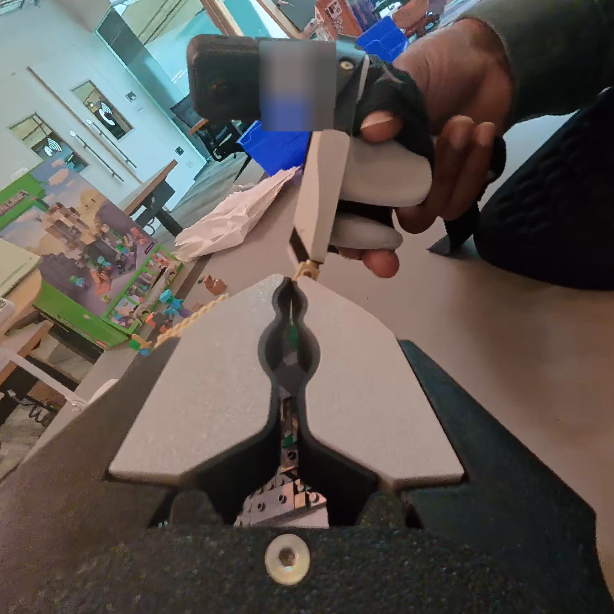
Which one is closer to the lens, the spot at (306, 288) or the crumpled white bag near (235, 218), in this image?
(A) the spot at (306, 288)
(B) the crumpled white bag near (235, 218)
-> (A)
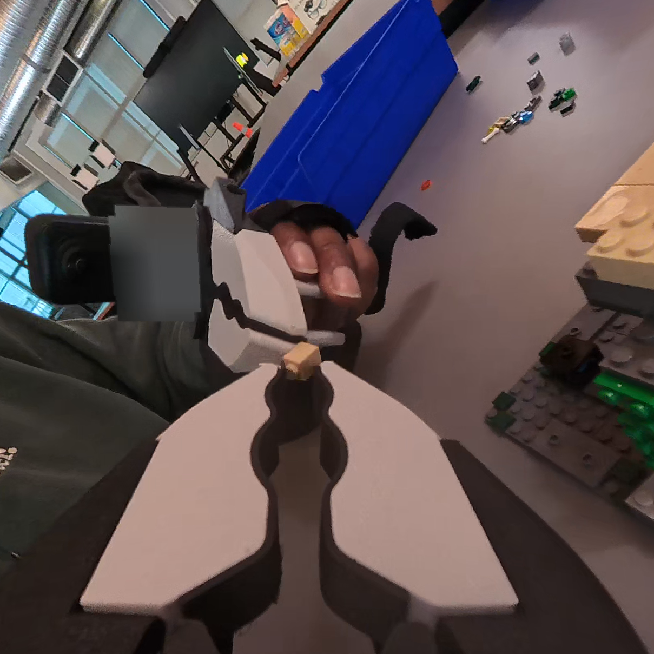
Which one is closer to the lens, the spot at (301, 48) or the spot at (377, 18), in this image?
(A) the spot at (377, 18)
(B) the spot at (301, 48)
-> (A)
